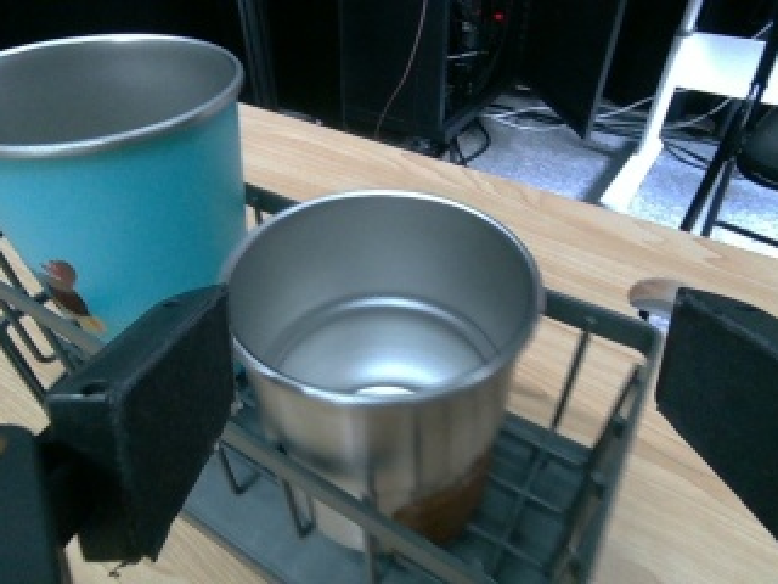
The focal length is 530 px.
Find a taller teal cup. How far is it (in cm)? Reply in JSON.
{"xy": [83, 127], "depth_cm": 18.5}
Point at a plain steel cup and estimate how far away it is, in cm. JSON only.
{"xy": [387, 293], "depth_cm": 19.0}
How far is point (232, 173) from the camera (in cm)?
16.2
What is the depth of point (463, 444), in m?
0.12
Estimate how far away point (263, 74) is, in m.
1.45
